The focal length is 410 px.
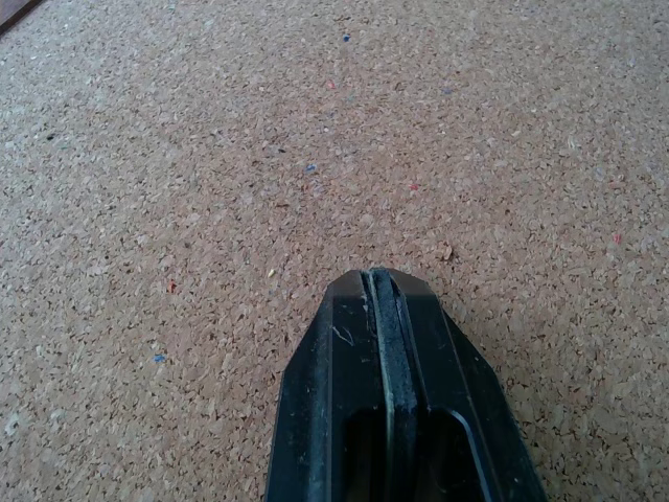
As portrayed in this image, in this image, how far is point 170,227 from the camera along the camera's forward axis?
12.0 centimetres

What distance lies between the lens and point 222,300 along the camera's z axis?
0.359ft

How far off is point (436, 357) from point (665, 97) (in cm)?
13.0

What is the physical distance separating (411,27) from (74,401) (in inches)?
6.40

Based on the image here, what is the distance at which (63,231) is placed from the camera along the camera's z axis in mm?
122

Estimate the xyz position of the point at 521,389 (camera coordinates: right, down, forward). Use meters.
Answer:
(0.044, 0.032, 0.095)

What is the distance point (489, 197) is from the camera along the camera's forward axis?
11.9 cm

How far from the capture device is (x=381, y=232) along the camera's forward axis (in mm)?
116

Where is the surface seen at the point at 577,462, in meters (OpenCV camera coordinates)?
(0.053, 0.045, 0.088)

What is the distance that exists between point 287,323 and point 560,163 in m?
0.094

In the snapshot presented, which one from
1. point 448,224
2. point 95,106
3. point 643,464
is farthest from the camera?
point 95,106

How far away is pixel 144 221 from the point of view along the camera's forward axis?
0.122 meters

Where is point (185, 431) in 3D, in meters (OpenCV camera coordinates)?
(-0.034, 0.041, 0.095)

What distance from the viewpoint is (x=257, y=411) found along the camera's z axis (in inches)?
3.79

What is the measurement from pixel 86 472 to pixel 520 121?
153 mm

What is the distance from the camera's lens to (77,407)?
0.099m

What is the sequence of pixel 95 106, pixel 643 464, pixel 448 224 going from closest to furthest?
pixel 643 464 → pixel 448 224 → pixel 95 106

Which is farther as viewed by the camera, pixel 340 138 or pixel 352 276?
pixel 340 138

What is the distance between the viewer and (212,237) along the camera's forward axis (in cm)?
11.8

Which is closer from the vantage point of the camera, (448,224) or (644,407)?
(644,407)

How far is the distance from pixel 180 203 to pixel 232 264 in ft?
0.090

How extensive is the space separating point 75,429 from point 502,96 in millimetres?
156

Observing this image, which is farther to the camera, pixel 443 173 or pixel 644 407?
pixel 443 173
